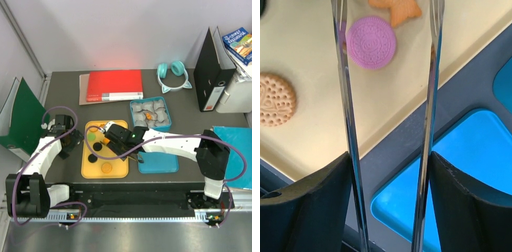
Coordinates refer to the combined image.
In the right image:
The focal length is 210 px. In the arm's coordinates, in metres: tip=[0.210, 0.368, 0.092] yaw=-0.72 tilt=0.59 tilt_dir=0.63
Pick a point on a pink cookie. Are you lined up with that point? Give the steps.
Pink cookie: at (370, 42)
Where the gripper would land: (381, 127)
Offset right in the picture ~ -0.010 m
Offset up in the picture ~ 0.082 m
Picture right, in the arm's axes = (cos(yaw), sin(yaw)) = (cos(-0.72), sin(-0.72)) = (0.752, -0.659)
Picture up, in the arm's axes = (-sin(yaw), cos(yaw)) = (0.659, 0.752)
Move = offset right * picture right + offset up * picture up = -0.010 * (0.752, -0.659) + 0.082 * (0.659, 0.752) = (0.047, 0.068) m
New position = tip + move = (0.210, 0.368) + (0.047, 0.068) = (0.257, 0.436) m
Length of the move = sqrt(0.047**2 + 0.068**2) = 0.083 m
Lined up (within 0.02 m)? 0.083 >= 0.02, so no
